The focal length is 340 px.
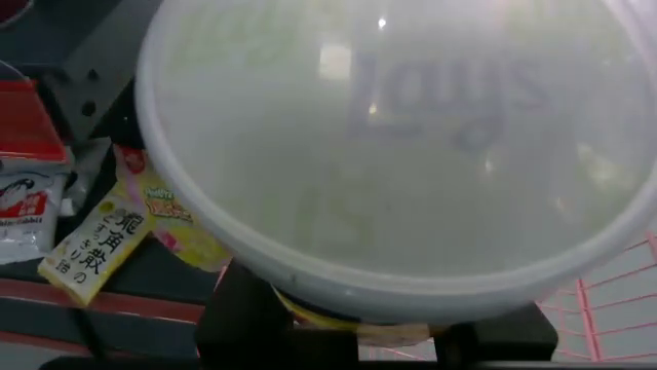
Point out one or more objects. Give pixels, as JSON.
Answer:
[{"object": "white lid", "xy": [399, 134]}]

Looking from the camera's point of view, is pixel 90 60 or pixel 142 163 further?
pixel 142 163

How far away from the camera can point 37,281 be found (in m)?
0.547

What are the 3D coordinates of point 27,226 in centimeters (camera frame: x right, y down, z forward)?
(-50.4, 7.0, 57.1)

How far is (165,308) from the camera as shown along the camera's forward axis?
52.2 centimetres

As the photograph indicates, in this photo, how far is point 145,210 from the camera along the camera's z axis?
474 millimetres

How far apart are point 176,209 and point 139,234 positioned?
0.156 metres

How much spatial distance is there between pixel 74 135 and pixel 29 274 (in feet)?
1.827

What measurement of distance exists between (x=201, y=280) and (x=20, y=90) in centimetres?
42.8

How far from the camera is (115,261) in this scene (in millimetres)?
529

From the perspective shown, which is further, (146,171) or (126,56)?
(146,171)

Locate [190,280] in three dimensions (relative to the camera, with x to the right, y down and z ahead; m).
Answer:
(-0.213, 0.149, 0.530)

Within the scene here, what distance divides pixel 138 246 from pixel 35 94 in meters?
0.484

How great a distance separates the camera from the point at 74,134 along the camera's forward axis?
0.541ft

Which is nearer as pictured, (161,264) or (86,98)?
(86,98)

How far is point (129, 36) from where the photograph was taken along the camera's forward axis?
0.198m

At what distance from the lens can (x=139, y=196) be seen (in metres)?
0.459

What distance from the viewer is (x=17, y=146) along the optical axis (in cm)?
16.8
